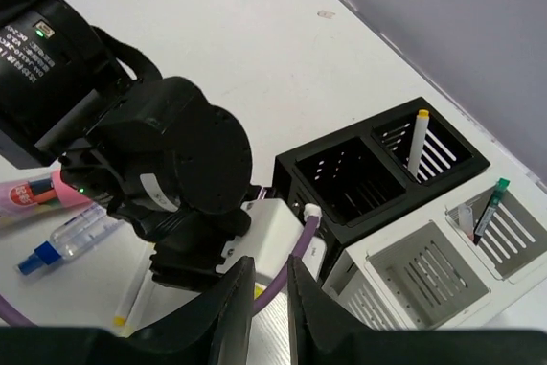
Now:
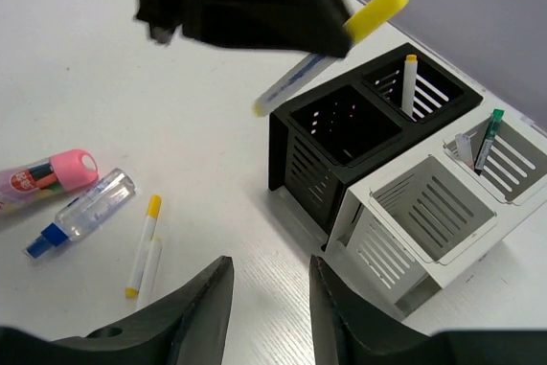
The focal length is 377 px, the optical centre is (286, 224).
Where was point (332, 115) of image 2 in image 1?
[338, 163]
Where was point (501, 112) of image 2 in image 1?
[506, 182]
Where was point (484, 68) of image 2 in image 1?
[495, 119]
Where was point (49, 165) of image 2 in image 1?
[50, 180]
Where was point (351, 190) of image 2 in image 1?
[347, 251]
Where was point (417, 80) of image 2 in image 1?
[426, 136]
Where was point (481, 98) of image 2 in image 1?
[488, 163]
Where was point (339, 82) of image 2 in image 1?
[348, 133]
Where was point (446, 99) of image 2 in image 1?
[454, 159]
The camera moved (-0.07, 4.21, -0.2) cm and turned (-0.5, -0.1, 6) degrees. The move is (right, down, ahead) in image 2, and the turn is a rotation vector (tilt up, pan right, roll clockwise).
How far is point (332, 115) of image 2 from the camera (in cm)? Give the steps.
In image 1: (338, 163)
Lens distortion: small
Corrected for the turn = (338, 163) rotated by (0.5, 0.1, -6) degrees = (332, 154)
Shift in y = 154 − 115 = 39 px
Pixels from centre = 154 − 224 = -70 px
Depth = (focal length × move down − pixels from centre × move ahead) / shift = (377 × 4.21 − (-70) × (-0.2)) / 39 = (1587.17 − 14) / 39 = 1573.17 / 39 = 40.3 cm
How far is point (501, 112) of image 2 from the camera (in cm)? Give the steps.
In image 1: (506, 182)
Lens distortion: small
Corrected for the turn = (506, 182) rotated by (0.5, 0.1, -6) degrees = (501, 156)
Shift in y = 156 − 112 = 44 px
Pixels from centre = 156 − 224 = -68 px
Depth = (focal length × move down − pixels from centre × move ahead) / shift = (377 × 4.21 − (-68) × (-0.2)) / 44 = (1587.17 − 13.6) / 44 = 1573.57 / 44 = 35.8 cm
